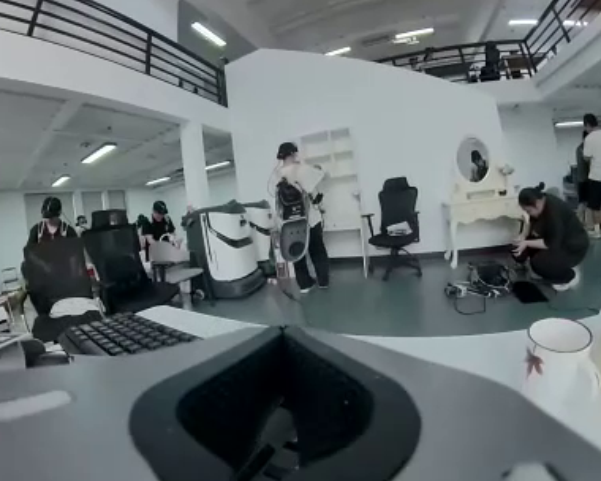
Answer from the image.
- How far do you reckon the spot at pixel <475, 209> is from the spot at pixel <492, 265>?
(A) 1.06 m (B) 0.68 m
- B
- depth of the spot at pixel <475, 209>
(A) 0.65 m (B) 1.23 m (C) 0.34 m (D) 2.33 m
- D
- Can you measure the spot at pixel <345, 288> to the spot at pixel <154, 60>?
(A) 3.71 m (B) 1.98 m
- A
- Roughly how far is the spot at pixel <416, 250> from the spot at pixel <377, 266> in the actual scene?
(A) 2.11 m (B) 0.56 m (C) 1.09 m
- B
